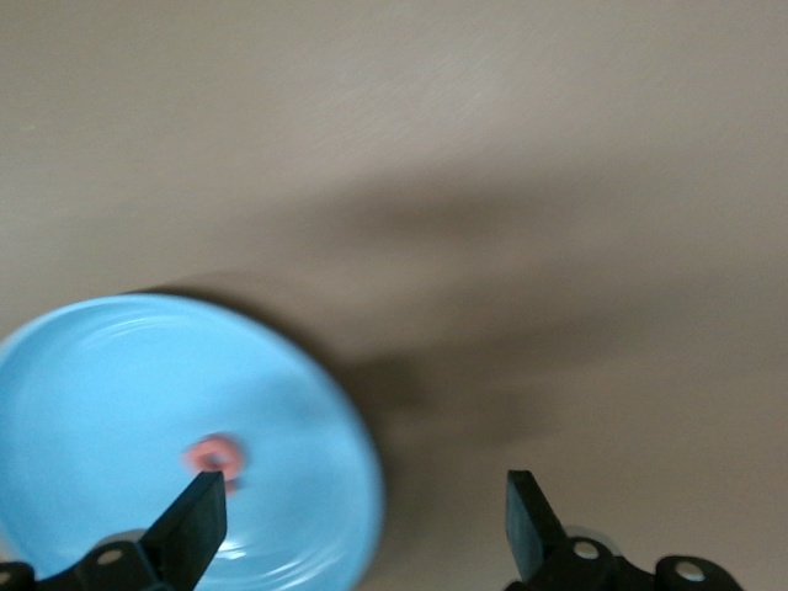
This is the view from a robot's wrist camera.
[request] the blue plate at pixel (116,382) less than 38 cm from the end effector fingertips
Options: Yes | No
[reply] Yes
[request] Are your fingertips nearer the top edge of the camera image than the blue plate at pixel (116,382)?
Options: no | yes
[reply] no
